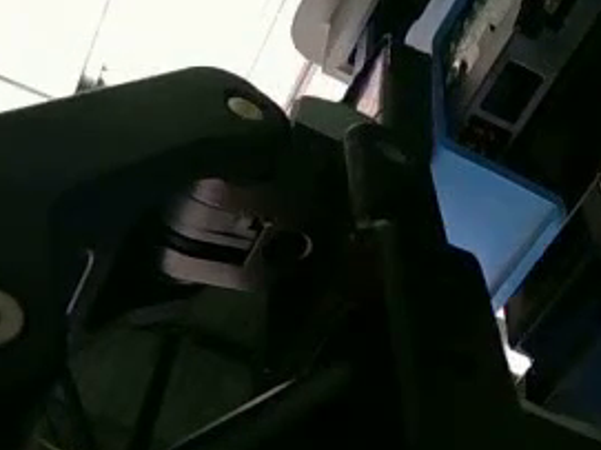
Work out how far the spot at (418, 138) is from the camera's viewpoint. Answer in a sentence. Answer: It's 12.3 centimeters away.
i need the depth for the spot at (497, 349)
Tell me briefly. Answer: About 8.7 centimeters.
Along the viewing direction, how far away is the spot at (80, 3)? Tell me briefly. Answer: Roughly 27.8 centimeters from the viewpoint.
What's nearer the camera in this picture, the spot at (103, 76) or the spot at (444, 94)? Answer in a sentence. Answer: Pretty sure it's the spot at (444, 94).
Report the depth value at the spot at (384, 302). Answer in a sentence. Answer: The spot at (384, 302) sits about 8.8 centimeters away.
